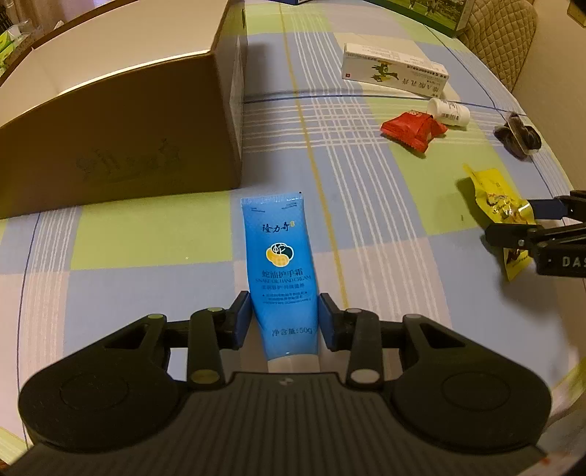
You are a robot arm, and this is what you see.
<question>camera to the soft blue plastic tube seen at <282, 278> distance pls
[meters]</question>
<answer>0.155 meters</answer>
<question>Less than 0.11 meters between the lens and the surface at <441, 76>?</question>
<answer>no</answer>
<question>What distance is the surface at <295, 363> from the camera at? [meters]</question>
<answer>0.136 meters</answer>
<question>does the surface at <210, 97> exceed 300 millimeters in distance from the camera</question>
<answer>no</answer>
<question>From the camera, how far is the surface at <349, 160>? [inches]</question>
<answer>8.8 inches</answer>
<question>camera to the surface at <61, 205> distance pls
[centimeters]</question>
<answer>19.6 centimeters</answer>
